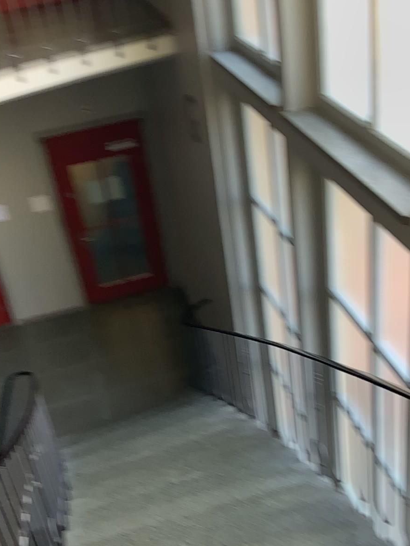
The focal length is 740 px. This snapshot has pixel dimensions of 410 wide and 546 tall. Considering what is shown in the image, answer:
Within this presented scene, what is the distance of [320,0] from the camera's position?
393 centimetres

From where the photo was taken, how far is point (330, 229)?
4535mm

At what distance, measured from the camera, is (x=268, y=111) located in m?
4.56

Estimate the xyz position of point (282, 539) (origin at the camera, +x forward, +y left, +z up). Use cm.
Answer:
(366, -39, -135)

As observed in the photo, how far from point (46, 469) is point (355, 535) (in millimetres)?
1672

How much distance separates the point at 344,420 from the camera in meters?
4.11

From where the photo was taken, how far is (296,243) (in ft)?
16.1

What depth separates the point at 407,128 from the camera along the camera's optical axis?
3.68m

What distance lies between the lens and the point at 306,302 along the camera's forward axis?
4985 millimetres

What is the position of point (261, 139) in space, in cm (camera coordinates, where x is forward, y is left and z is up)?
(499, -37, 88)

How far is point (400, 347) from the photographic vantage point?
3.91 metres

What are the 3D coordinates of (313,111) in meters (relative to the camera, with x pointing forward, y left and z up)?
(4.11, -0.59, 0.87)

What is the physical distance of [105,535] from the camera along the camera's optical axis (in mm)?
4210
